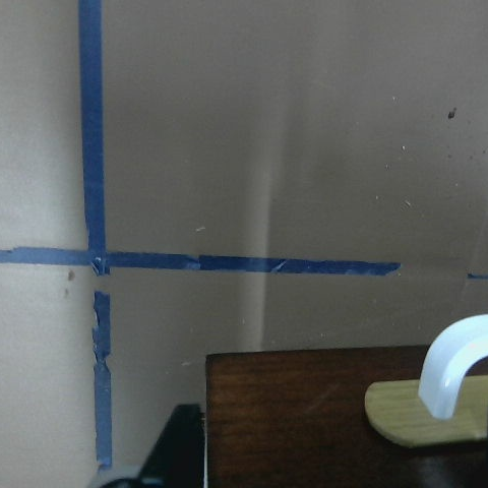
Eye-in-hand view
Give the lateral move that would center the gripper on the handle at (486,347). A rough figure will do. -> Right by 52 millimeters
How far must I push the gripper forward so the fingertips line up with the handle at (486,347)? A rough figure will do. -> Around 10 millimeters
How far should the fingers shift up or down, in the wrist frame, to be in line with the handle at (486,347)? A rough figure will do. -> Up by 21 millimeters
